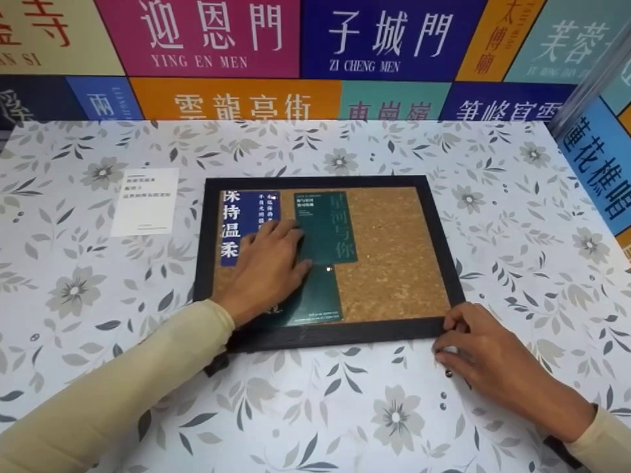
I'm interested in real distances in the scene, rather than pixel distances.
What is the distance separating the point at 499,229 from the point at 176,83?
0.636m

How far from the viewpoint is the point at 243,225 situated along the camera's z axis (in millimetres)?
558

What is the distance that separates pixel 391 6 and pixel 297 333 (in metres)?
0.532

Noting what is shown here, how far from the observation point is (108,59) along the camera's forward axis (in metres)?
0.596

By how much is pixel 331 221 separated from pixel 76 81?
0.504 m

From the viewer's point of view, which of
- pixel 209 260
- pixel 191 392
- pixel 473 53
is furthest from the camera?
pixel 473 53

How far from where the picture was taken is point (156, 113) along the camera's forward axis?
2.240 feet

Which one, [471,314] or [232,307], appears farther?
[471,314]

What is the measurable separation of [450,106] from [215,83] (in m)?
0.473

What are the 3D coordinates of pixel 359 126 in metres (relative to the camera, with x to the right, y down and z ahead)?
(0.093, -0.227, 0.718)

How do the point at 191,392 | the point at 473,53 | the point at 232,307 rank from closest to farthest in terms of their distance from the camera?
the point at 232,307
the point at 191,392
the point at 473,53

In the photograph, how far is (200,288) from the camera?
19.65 inches

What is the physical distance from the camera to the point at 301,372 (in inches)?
17.97

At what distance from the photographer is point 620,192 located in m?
0.645

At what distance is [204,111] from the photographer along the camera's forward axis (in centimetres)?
69.0

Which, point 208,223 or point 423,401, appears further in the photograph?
point 208,223

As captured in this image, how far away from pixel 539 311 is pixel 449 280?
0.150 m

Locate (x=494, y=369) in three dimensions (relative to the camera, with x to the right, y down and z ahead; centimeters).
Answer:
(20.5, 15.3, 38.6)

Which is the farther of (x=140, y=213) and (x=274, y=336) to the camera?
(x=140, y=213)

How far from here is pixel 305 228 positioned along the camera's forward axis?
0.563 m

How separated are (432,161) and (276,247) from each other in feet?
1.293

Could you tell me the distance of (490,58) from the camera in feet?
2.106

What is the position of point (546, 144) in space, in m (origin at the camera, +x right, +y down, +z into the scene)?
(0.497, -0.198, 0.726)
